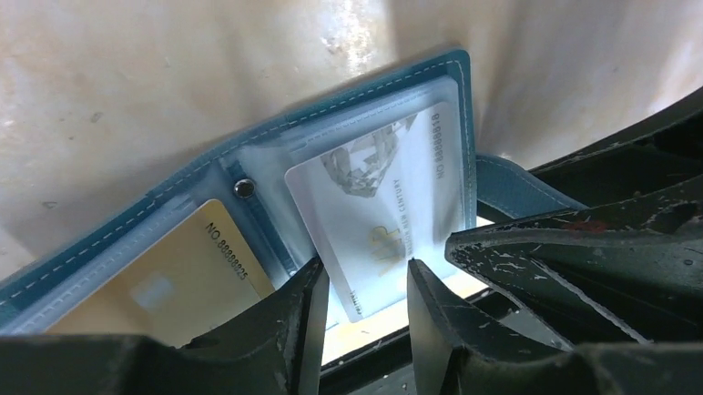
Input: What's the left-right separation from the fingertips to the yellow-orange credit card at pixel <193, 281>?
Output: 4.9 centimeters left
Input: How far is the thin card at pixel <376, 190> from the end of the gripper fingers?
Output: 3.7 centimeters
